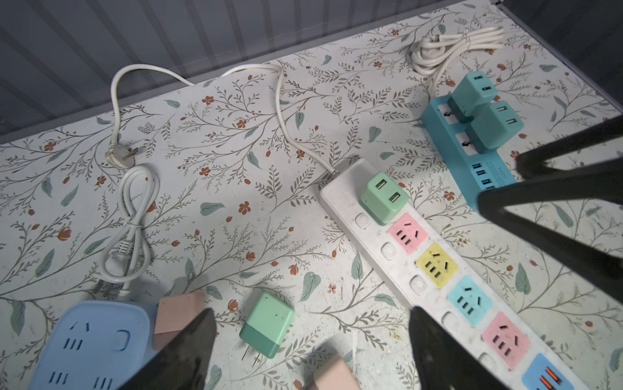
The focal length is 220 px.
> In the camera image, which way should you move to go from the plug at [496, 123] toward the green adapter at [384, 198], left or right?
Left.
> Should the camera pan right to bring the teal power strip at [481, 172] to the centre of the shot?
Yes.
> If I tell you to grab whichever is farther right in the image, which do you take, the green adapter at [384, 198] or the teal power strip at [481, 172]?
The teal power strip.
